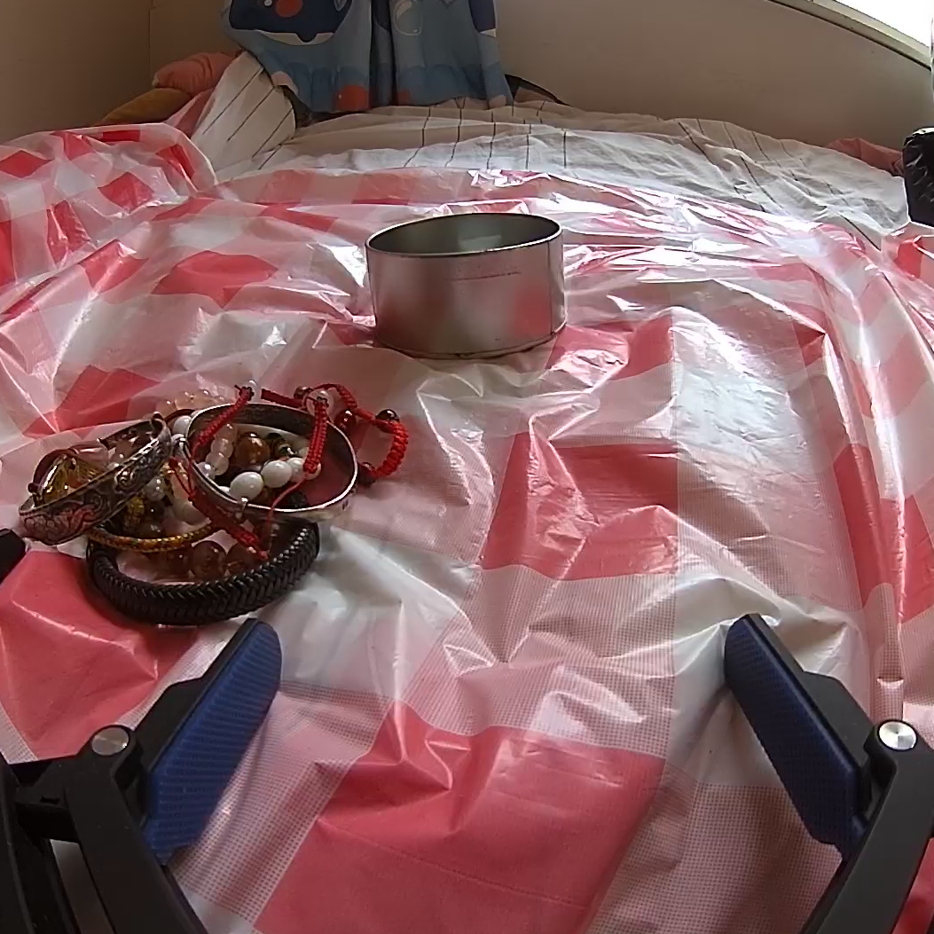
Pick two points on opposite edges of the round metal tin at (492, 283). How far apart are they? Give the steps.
Real span: about 9.0 cm
Edge pixels: (370, 289), (563, 281)
Apparent span = sqrt((563 - 370)^2 + (289 - 281)^2) = 193 px
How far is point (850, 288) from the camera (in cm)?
31.4
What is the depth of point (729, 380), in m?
0.202
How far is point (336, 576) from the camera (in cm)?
13.8
